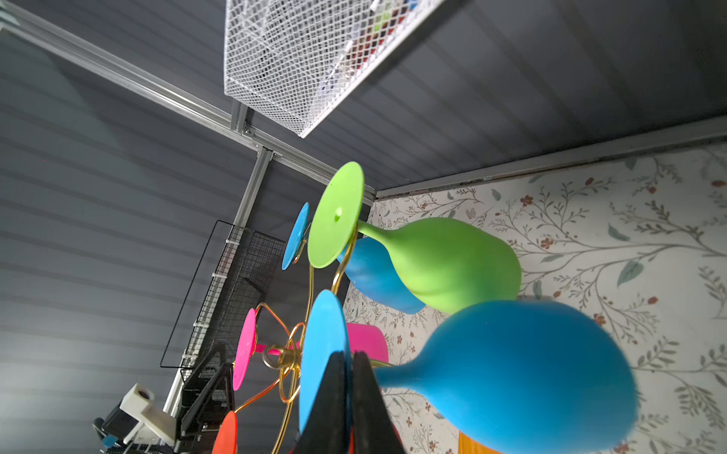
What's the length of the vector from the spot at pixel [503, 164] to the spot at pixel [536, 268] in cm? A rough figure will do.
About 21 centimetres.
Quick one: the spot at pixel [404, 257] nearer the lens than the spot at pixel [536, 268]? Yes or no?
Yes.
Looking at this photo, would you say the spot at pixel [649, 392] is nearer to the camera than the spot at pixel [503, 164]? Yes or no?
Yes.
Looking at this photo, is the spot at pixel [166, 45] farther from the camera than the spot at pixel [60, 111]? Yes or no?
No.
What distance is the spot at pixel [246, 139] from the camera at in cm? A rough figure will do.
About 72 centimetres.
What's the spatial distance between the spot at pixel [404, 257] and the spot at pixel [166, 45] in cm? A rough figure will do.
About 59 centimetres.
